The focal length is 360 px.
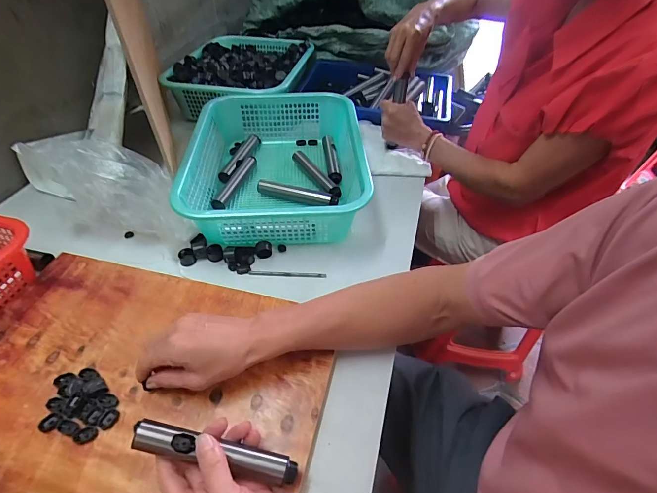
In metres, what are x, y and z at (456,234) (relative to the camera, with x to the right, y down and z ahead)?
(0.269, -0.025, 0.763)

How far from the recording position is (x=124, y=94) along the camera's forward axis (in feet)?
1.972

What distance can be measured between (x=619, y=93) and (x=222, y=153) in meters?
0.631

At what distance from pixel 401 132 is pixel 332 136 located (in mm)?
144

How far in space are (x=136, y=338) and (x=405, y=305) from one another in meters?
0.340

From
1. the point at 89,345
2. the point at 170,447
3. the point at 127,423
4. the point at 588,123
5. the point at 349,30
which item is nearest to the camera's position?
the point at 170,447

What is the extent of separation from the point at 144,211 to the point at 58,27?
44.0cm

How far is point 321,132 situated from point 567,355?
0.602 m

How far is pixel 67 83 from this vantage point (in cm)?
71.1

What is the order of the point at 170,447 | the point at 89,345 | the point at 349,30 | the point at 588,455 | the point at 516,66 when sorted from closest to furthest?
the point at 588,455 < the point at 170,447 < the point at 89,345 < the point at 516,66 < the point at 349,30

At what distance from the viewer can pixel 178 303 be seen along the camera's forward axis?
48.6 cm

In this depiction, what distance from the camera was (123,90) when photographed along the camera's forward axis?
0.596m

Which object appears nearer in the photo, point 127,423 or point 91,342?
point 127,423

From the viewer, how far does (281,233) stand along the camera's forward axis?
562mm

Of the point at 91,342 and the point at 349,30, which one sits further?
the point at 349,30

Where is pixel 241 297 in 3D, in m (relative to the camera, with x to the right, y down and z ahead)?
(-0.122, 0.072, 0.494)

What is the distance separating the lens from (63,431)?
0.367 m

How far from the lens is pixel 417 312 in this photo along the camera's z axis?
41.6 cm

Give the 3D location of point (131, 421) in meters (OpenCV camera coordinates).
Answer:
(-0.212, 0.189, 0.378)

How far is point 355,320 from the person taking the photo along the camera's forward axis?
412 mm

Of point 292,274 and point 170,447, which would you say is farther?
point 292,274

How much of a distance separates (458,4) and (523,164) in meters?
0.335

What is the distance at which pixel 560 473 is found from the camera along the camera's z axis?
0.268 metres
